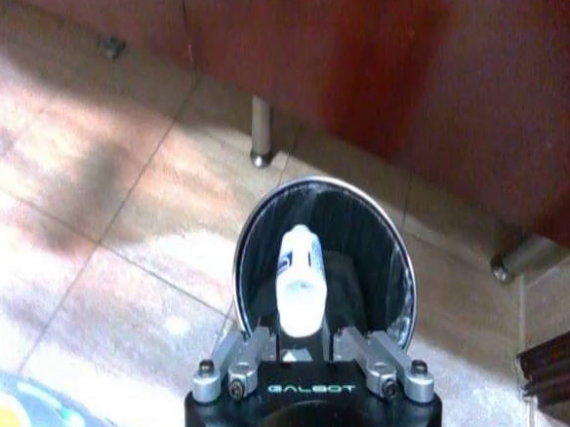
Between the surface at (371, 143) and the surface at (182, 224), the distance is 419mm.
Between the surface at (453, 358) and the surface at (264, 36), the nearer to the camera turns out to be the surface at (264, 36).
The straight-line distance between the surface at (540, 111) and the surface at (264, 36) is 414mm.
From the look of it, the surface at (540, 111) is 439mm from the camera.
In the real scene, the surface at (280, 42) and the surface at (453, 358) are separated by 573mm, point to point.
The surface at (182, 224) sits 700mm from the camera.
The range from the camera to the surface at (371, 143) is 590mm.
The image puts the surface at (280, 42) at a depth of 528mm.
